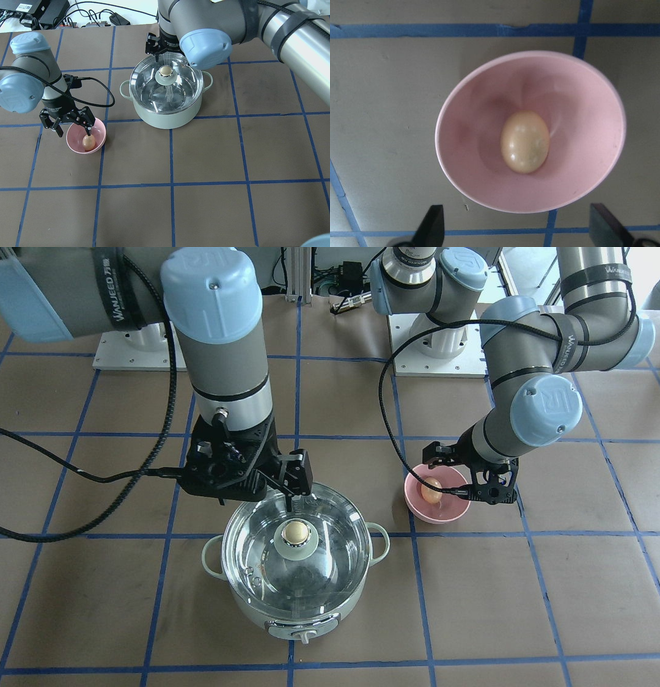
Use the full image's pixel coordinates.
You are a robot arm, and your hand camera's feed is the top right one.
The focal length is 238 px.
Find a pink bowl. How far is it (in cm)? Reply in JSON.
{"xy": [464, 128], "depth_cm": 19.9}
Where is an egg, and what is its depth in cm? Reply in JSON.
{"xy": [525, 141], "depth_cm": 19.3}
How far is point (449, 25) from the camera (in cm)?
18.0
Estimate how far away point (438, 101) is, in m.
0.210
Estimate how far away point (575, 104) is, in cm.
19.4
